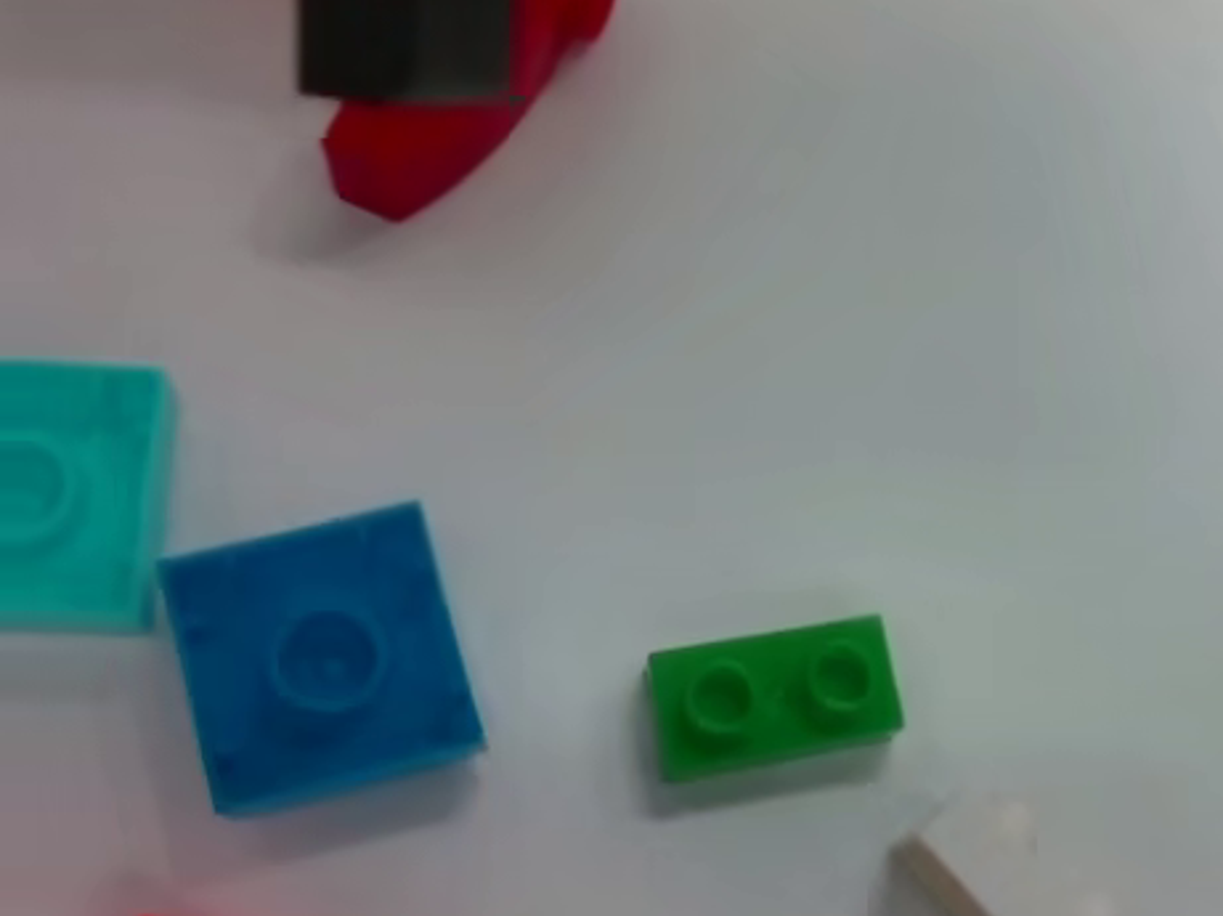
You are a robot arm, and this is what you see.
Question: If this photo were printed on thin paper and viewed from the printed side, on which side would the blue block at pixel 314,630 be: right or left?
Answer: Left.

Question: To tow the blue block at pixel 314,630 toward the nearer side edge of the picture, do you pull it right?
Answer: No.

